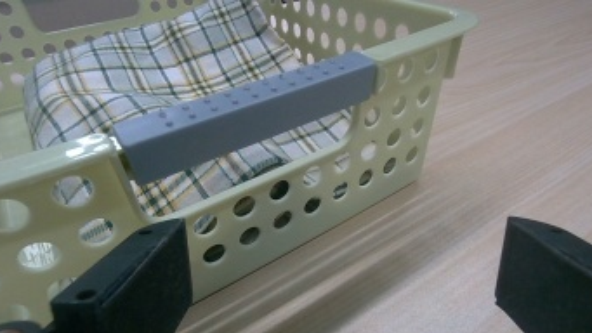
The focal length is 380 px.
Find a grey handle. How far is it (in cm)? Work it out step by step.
Location: (245, 111)
Opposite edges: (240, 87), (258, 141)
Apparent span = sqrt((258 - 240)^2 + (141 - 87)^2) = 57 px
Physical span ≈ 1.5 cm
Depth = focal length * physical span / apparent span = 380 * 1.5 / 57 = 10.0 cm
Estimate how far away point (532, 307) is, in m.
0.084
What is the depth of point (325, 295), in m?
0.152
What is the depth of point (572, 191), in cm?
19.3
